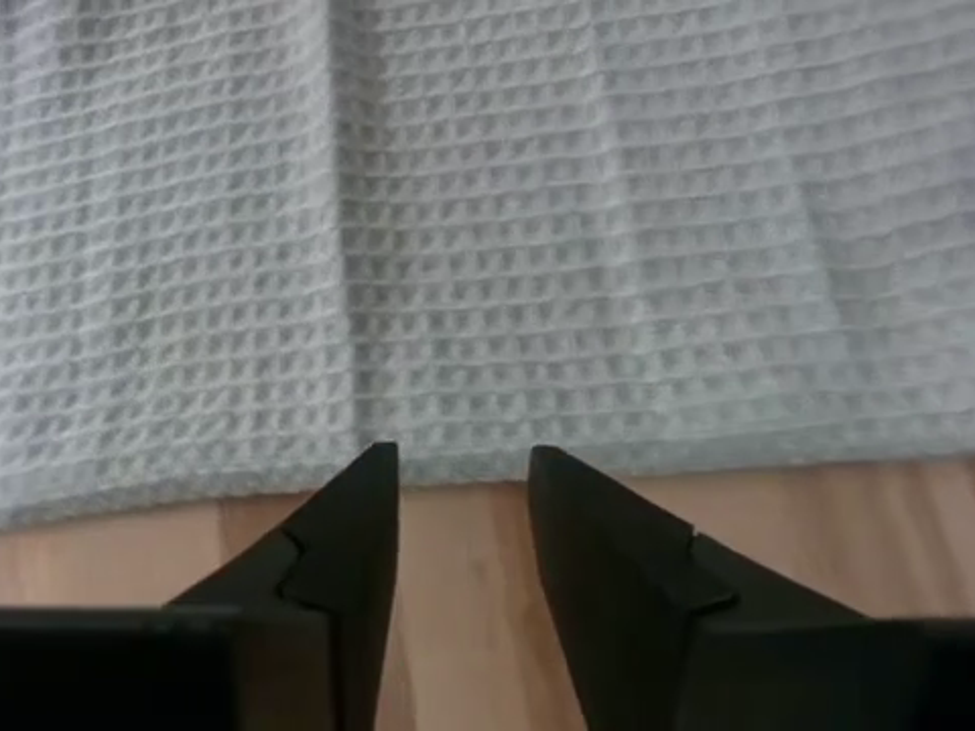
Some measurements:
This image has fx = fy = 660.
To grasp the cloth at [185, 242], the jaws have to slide left.
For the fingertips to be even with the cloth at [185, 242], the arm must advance 8.7 cm.
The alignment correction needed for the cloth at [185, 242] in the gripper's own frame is 7.2 cm to the left and 2.7 cm up.
